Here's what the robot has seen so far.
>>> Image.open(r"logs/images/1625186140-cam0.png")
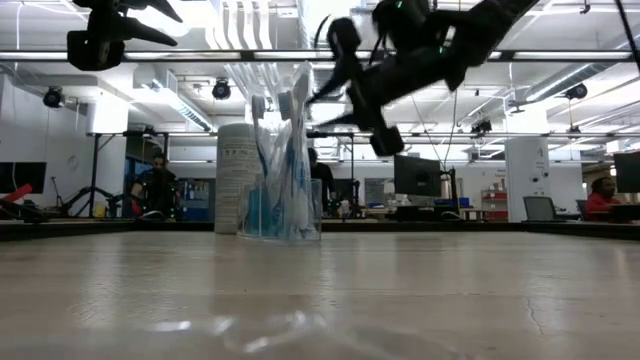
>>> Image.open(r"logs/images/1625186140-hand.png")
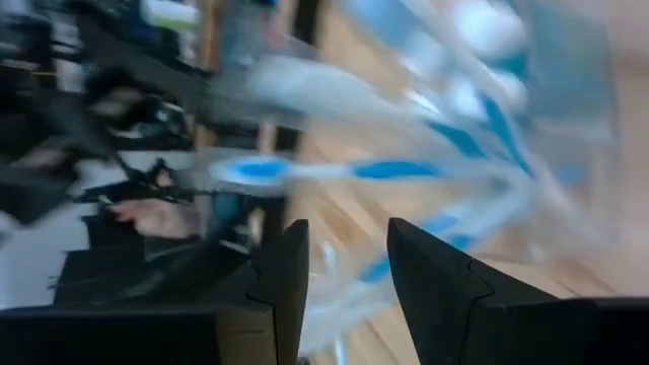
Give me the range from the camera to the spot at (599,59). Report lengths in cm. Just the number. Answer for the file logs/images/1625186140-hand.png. 17.7
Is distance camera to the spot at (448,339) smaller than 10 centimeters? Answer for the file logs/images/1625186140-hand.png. yes
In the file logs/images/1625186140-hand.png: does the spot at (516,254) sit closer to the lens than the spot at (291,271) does no
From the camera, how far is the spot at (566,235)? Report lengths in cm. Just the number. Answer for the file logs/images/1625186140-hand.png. 19.3
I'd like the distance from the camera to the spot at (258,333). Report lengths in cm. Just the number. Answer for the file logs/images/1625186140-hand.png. 4.9
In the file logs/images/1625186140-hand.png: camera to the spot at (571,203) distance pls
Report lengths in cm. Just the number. 19.1
